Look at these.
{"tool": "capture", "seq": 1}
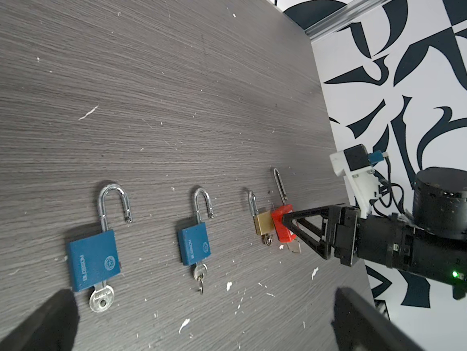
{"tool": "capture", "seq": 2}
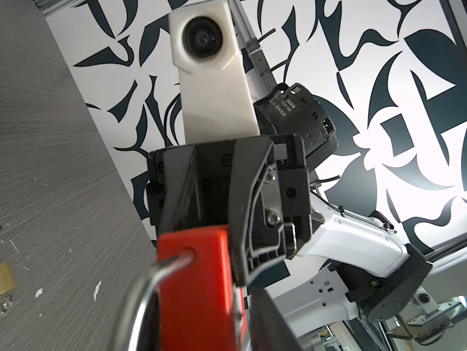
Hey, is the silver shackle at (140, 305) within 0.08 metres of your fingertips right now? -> yep
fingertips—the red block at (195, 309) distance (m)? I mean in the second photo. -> 0.019
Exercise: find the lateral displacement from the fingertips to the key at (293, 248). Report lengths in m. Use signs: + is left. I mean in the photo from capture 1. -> -0.158
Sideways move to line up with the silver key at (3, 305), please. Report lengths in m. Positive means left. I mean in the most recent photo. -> +0.193
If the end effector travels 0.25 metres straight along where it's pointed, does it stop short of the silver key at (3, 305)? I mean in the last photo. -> nope
